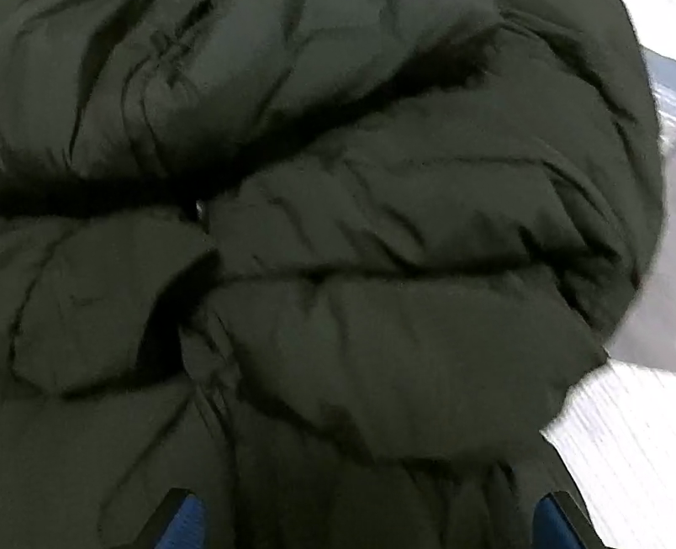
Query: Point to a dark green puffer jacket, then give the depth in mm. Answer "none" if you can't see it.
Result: (266, 189), 195 mm
